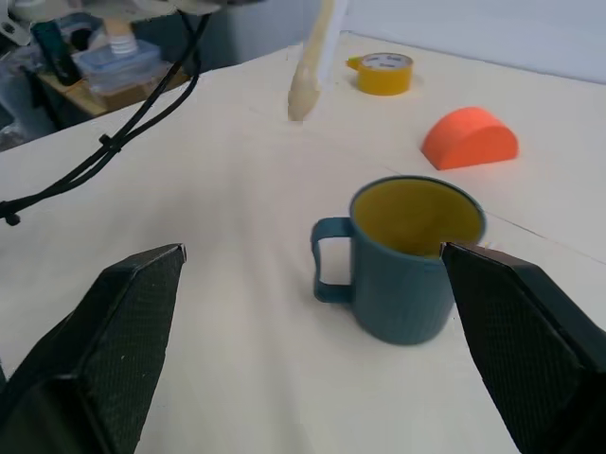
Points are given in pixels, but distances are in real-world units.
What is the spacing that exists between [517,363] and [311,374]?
7.88 inches

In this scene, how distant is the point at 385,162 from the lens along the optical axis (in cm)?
43.8

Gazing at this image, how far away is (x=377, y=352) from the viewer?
260 millimetres

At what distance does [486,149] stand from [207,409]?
1.255 feet

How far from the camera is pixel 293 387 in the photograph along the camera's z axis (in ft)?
0.808

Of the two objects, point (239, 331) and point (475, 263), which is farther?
point (239, 331)

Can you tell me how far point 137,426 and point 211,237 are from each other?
297 mm

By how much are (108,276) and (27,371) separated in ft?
0.072

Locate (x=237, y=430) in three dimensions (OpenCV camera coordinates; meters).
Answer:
(-0.037, 0.126, 0.228)

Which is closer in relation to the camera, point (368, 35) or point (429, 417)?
point (429, 417)

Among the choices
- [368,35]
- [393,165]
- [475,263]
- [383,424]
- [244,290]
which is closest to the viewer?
[475,263]

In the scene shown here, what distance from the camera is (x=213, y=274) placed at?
1.070 ft

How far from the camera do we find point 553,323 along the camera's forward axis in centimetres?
6.1

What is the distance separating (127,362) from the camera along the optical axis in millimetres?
67

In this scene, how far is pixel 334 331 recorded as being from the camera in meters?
0.275

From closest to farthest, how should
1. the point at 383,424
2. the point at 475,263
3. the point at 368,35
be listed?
the point at 475,263
the point at 383,424
the point at 368,35

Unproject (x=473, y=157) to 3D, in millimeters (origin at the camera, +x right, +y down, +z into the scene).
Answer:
(200, -78, 422)

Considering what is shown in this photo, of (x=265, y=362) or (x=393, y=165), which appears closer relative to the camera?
(x=265, y=362)

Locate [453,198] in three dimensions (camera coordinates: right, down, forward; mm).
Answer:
(102, -19, 244)

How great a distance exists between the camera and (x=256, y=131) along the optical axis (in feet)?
1.663

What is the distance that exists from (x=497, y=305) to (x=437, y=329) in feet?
0.644

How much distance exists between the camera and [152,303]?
0.080 meters

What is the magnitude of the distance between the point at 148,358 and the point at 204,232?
0.300 m
